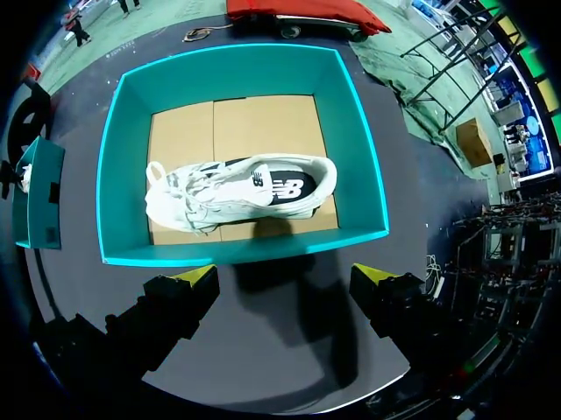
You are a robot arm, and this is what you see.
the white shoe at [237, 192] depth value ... 22.5 cm
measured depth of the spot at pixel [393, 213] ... 36.6 cm
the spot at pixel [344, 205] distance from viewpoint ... 30.3 cm
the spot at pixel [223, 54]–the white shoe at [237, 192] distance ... 22.0 cm
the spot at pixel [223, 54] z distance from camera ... 20.9 cm
